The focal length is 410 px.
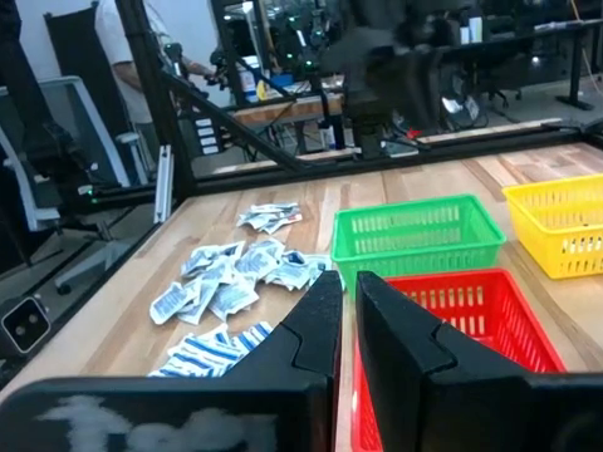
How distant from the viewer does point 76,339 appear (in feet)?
1.374

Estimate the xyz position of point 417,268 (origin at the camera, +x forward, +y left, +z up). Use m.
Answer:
(0.349, -0.100, -0.036)

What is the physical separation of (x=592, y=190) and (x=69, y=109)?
1.986 m

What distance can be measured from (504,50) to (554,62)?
56.9 centimetres

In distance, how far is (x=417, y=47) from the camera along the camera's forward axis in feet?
1.191

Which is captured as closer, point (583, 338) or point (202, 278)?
point (583, 338)

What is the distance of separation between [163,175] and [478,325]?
0.598m

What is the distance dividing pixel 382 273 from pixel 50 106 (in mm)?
1917

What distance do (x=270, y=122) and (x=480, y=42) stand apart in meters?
2.695

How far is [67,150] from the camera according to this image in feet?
2.546

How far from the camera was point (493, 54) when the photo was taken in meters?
3.510

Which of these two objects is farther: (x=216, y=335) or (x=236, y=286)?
(x=236, y=286)

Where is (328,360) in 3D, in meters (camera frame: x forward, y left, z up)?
(0.063, -0.004, -0.021)

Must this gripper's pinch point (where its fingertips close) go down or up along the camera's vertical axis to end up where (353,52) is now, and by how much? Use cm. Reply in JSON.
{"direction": "up", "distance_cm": 17.0}

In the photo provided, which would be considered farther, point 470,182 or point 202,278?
point 470,182

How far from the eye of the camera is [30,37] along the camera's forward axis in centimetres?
339.7

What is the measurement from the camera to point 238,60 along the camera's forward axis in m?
1.721

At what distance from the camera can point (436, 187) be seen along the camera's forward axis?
1.997 ft

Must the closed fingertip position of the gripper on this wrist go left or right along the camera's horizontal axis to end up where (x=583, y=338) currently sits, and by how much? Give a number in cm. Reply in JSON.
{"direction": "right", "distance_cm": 19.6}

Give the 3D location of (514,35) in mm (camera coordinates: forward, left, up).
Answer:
(3447, -1853, 1655)

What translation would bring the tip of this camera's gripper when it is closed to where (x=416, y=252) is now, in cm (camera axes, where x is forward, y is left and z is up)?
(23.2, -8.2, -0.5)

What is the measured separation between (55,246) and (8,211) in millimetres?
390

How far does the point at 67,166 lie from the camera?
2.592 ft

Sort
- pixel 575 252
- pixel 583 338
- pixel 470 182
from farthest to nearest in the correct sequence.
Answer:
pixel 470 182 > pixel 575 252 > pixel 583 338

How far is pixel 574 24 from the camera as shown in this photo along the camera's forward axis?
3354 mm

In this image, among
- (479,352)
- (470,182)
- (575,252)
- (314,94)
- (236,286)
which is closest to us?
(479,352)

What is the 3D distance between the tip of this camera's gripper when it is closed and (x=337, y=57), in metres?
0.299
